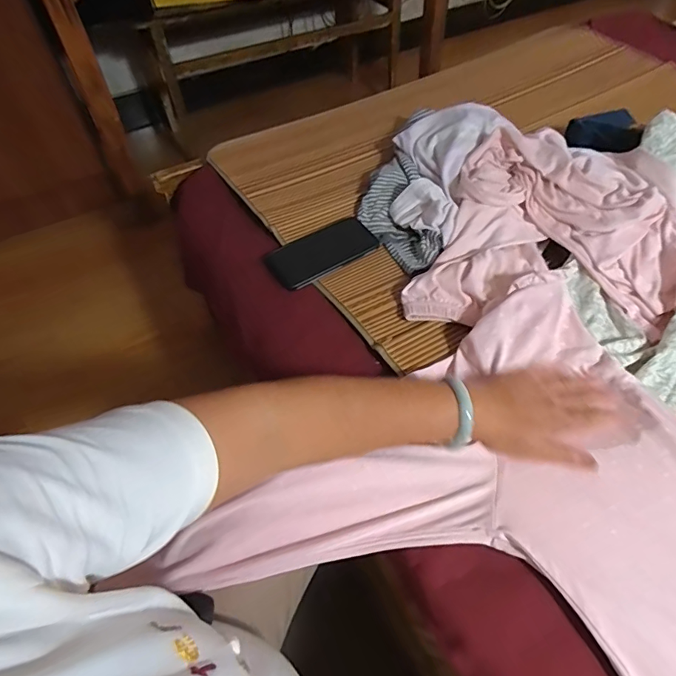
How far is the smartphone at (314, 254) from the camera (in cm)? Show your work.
Edge pixels: (273, 276), (368, 229)
Real size across the view ≈ 15.9 cm
Size in pixels = √((368 - 273)² + (276 - 229)²) = 106 px
Focal length ≈ 450 px
Depth = focal length · real size / size in pixels = 450 · 15.9 / 106 = 67.5 cm
